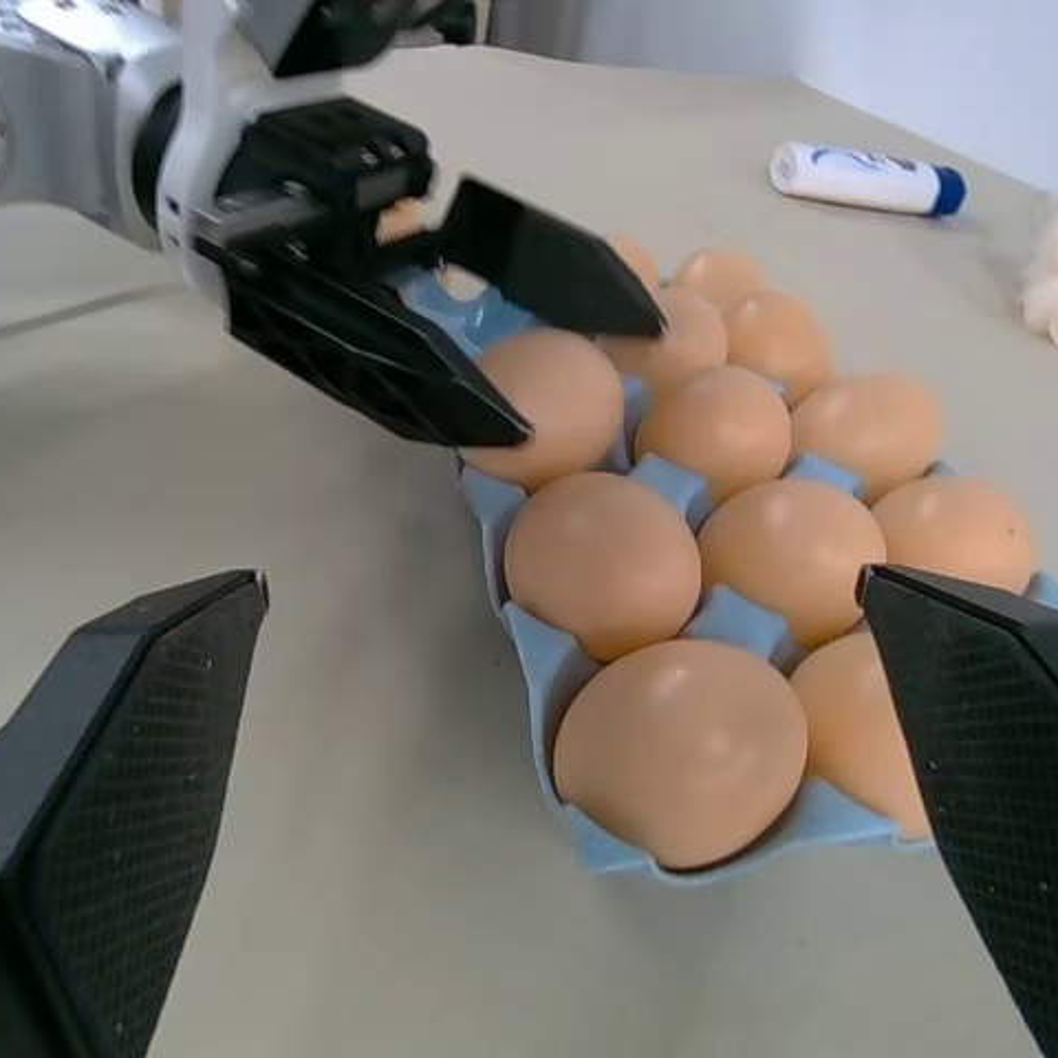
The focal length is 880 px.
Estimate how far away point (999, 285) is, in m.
0.518
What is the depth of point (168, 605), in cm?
8.2
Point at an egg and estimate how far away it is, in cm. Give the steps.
Location: (679, 748)
Edges: (591, 682), (783, 810)
Span in pixels = √((783 - 591)² + (810 - 682)²) = 231 px
Real span ≈ 4.3 cm
Distance = focal length × real span / span in pixels = 880 × 4.3 / 231 = 16.4 cm
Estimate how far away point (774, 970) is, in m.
0.166
